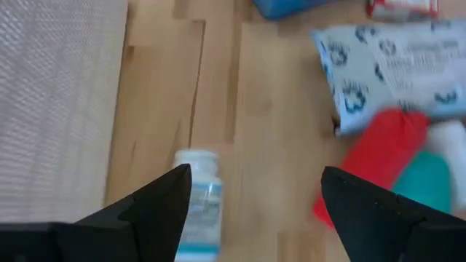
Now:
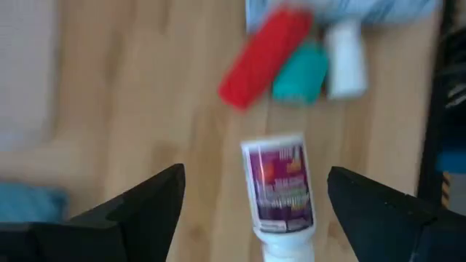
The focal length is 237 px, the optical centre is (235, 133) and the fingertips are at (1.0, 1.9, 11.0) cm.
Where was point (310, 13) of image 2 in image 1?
[419, 114]
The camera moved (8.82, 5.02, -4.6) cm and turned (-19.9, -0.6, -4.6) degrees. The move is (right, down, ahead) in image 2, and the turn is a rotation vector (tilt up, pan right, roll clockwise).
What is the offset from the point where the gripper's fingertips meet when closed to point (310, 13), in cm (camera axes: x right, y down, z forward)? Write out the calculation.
Match in image 1: (419, 114)
Lens distortion: small
Corrected for the turn = (419, 114) rotated by (19.9, 0.6, 4.6) degrees = (443, 42)
Disparity in x = 443 - 310 = 133 px
Pixels from centre = 443 - 235 = 208 px
Depth = (focal length × move right - pixels from centre × move ahead) / disparity = (237 × 8.82 - 208 × (-4.6)) / 133 = (2090.34 - (-956.8)) / 133 = 3047.14 / 133 = 22.9 cm
Right of the camera ≈ 7.4 cm
Down from the camera ≈ -11.7 cm
Offset = (right, down, depth) - fingertips = (7.4, -11.7, 22.9) - (1.0, 1.9, 11.0) = (6.4, -13.6, 11.9) cm
Would the fingertips close on that exact spot? no
